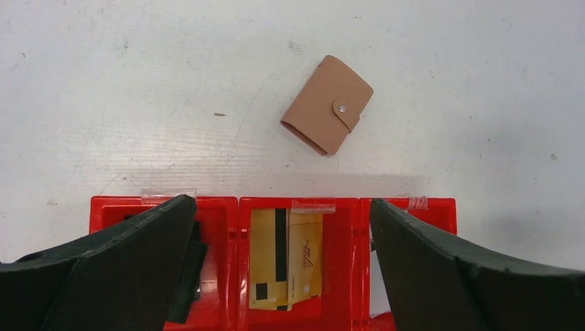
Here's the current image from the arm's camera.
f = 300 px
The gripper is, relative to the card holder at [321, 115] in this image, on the left.
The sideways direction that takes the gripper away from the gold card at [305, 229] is left.
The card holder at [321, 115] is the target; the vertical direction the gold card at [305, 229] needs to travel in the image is up.
